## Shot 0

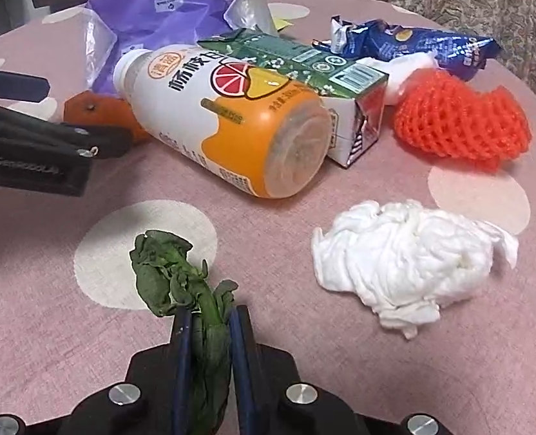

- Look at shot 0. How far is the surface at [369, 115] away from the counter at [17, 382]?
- Roughly 22.1 centimeters
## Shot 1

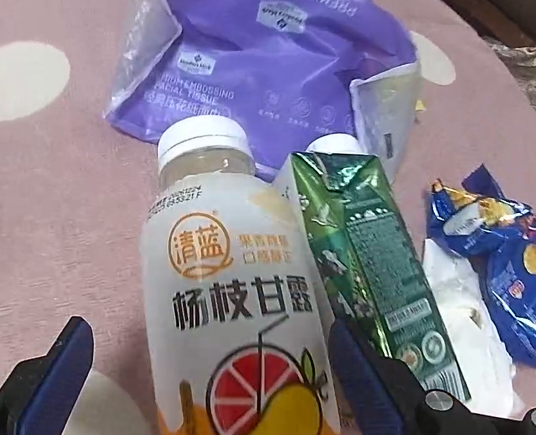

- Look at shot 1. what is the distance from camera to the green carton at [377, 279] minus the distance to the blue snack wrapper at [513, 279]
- Roughly -4.9 centimeters
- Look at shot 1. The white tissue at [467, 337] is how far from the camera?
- Roughly 17.3 centimeters
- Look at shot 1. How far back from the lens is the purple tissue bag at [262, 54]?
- Roughly 19.2 centimeters
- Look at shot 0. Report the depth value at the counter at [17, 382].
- Roughly 13.2 centimeters
